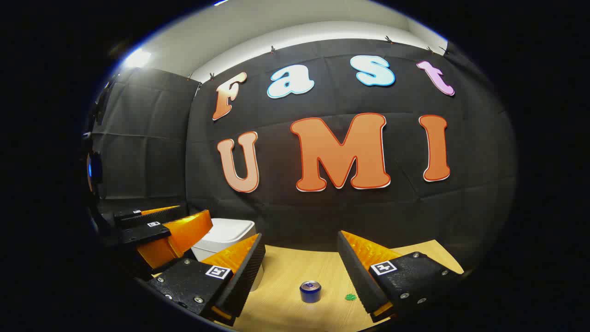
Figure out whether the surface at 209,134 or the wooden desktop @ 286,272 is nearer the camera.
the wooden desktop @ 286,272
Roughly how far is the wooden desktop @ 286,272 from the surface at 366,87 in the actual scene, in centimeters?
95.7 centimeters
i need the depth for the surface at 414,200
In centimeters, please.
45.2 centimeters
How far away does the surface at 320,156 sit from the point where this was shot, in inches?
21.1 inches
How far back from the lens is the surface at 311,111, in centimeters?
55.3 centimeters
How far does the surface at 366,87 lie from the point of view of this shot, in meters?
0.483 meters
